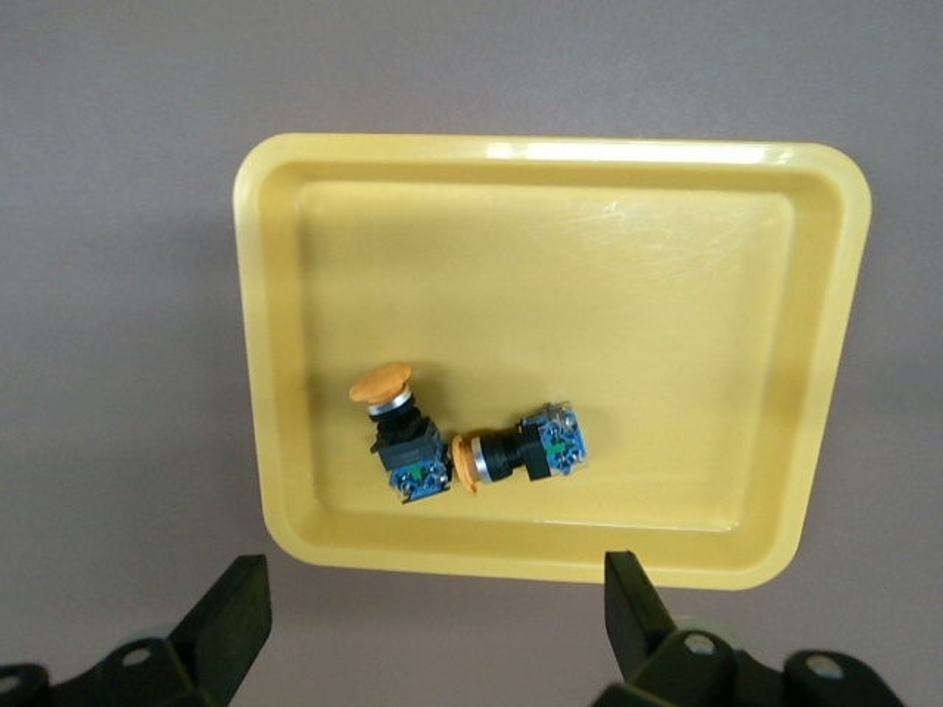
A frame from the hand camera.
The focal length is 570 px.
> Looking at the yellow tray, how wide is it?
~13.0in
